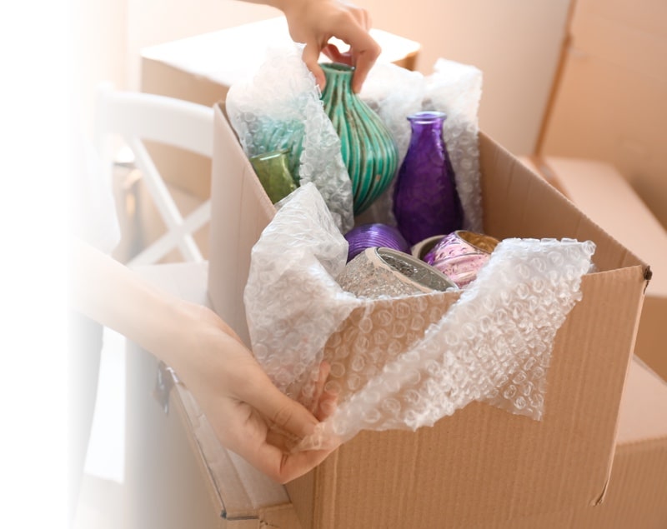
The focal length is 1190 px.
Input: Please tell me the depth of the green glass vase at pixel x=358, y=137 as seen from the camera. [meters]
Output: about 1.28 m
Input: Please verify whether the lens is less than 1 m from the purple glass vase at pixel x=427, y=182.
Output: no
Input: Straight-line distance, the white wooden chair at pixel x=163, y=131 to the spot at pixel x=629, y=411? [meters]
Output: about 0.84 m
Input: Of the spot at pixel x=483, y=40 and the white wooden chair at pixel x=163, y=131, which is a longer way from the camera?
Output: the spot at pixel x=483, y=40
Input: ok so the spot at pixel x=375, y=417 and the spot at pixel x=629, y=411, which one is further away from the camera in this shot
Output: the spot at pixel x=629, y=411
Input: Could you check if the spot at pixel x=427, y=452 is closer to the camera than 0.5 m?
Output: no
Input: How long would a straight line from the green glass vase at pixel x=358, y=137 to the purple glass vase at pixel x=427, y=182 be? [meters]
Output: about 0.10 m
